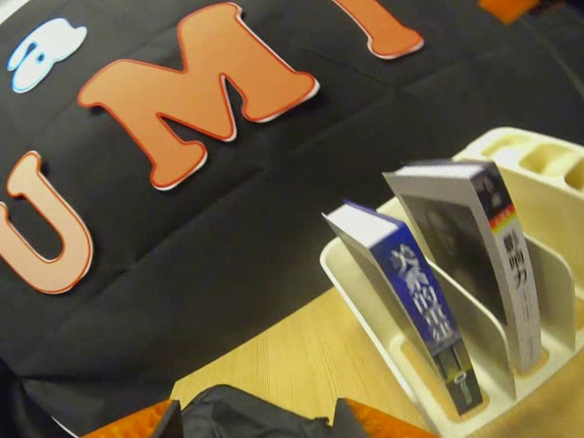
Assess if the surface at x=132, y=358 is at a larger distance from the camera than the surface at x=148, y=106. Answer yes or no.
yes
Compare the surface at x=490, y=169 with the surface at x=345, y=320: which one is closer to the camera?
the surface at x=490, y=169
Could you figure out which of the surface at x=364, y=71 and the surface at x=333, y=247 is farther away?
the surface at x=364, y=71
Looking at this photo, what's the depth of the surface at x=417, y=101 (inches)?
23.4 inches
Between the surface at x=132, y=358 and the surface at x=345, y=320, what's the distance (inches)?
22.9 inches
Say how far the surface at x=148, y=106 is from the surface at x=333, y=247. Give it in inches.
18.2 inches
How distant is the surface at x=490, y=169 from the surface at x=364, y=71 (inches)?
18.6 inches
